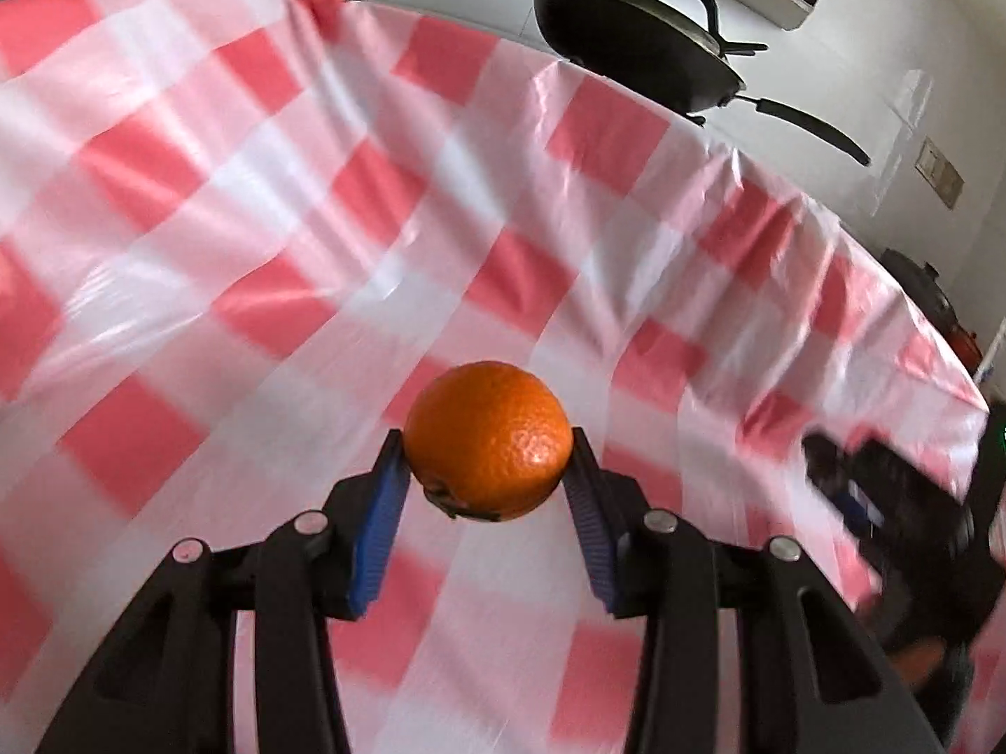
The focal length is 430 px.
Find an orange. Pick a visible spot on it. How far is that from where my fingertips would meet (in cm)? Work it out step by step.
Where the fingertips would meet: pixel (488, 447), depth ~ 13.1 cm
Orange: pixel (488, 435), depth ~ 9.4 cm
Ahead = object depth - fingertip depth = 9.4 - 13.1 = -3.7 cm
Right of the fingertips ~ 0.0 cm
Down from the fingertips ~ -1.3 cm
Straight-line distance = sqrt(ahead**2 + right**2 + down**2) = sqrt((-3.7)**2 + 0.0**2 + (-1.3)**2) = 3.9 cm
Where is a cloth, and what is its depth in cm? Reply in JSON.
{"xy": [219, 220], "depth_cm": 17.9}
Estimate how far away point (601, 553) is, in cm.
7.4
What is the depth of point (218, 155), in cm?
17.3
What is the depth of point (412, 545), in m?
0.150
